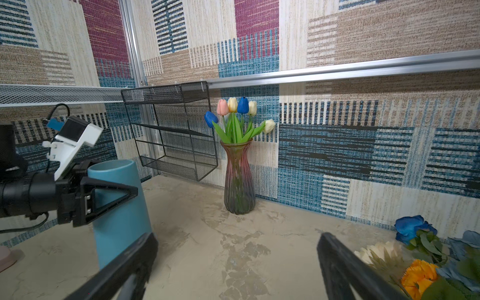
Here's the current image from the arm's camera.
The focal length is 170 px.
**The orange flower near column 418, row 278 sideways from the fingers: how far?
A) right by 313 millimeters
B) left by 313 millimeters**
A) right by 313 millimeters

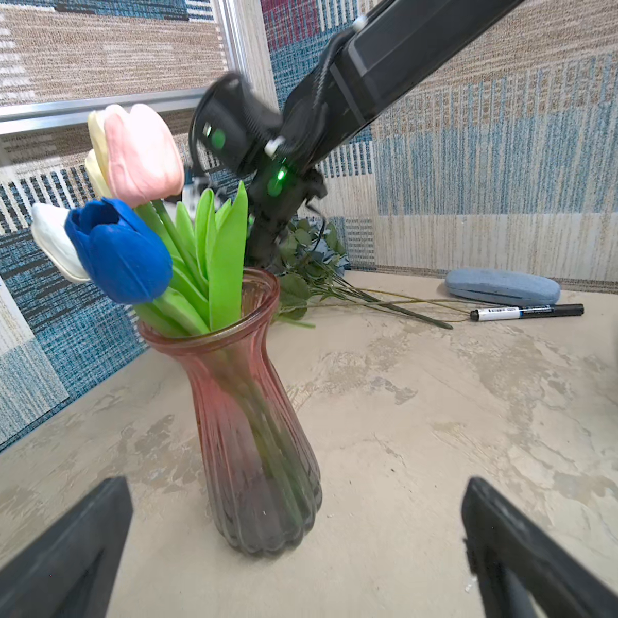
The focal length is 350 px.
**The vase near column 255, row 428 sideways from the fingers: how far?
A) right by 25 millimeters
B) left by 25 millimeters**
B) left by 25 millimeters

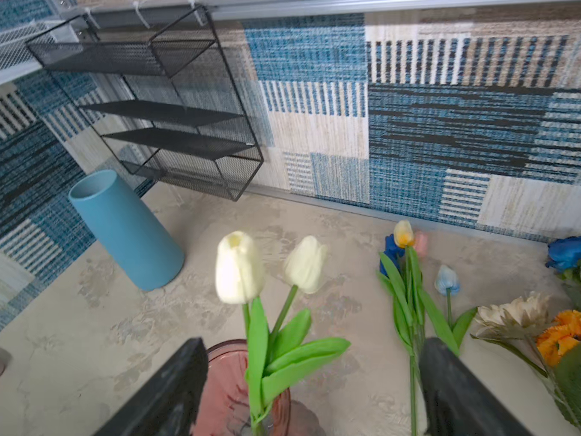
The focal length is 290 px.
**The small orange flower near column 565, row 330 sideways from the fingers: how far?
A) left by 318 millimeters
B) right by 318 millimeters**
B) right by 318 millimeters

